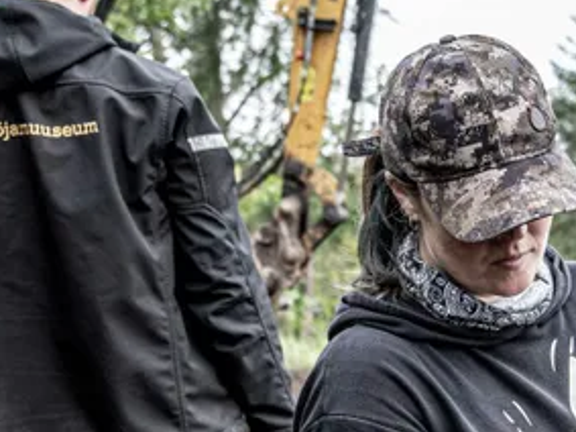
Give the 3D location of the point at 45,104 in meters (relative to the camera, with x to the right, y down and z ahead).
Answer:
(-0.53, -0.24, 2.58)

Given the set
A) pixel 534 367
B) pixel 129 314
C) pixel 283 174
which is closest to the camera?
pixel 534 367

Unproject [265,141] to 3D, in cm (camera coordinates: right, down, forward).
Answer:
(-26, -90, 1420)

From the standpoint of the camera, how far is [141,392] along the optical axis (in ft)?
8.41

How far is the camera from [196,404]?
2645 mm

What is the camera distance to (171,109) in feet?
8.66

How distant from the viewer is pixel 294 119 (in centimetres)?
755

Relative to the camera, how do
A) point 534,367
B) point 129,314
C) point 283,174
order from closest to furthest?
point 534,367 < point 129,314 < point 283,174

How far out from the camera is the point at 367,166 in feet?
6.07

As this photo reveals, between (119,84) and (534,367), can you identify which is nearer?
(534,367)

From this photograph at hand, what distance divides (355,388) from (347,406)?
0.03 metres

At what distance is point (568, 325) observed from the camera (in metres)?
1.73

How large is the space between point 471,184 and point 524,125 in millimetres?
124

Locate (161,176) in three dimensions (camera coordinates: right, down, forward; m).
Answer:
(-0.29, -0.09, 2.65)

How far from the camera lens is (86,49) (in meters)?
2.60

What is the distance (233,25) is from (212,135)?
13.2 m

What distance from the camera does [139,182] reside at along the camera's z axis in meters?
2.60

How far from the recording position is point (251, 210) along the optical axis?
15.7m

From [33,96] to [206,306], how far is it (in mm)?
605

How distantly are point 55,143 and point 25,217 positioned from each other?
0.18 m

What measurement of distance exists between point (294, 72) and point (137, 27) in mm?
6261

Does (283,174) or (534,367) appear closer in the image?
(534,367)

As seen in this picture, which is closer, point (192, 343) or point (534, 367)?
point (534, 367)
